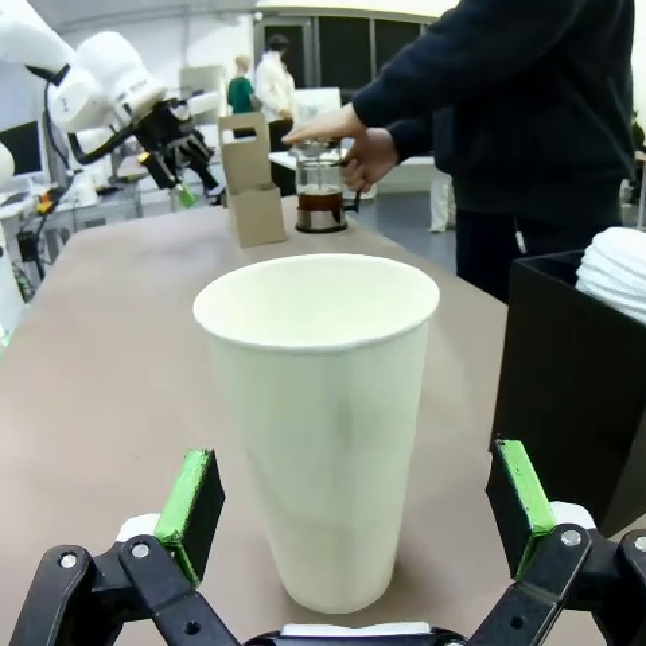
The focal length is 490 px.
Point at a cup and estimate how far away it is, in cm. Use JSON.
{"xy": [315, 419], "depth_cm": 15.3}
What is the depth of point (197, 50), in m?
5.707
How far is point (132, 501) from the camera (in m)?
0.297
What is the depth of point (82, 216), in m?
2.116
